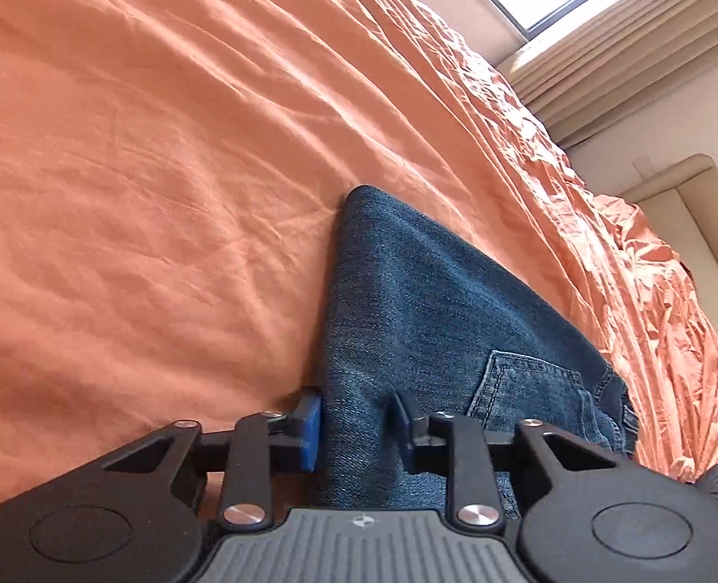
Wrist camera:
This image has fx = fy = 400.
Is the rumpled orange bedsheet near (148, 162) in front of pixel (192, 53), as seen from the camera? Yes.
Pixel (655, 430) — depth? 54.7 cm.
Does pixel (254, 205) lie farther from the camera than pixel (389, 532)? Yes.
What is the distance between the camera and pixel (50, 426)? 7.8 cm.
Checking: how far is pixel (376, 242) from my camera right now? 17.5 cm.
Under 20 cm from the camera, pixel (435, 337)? Yes.
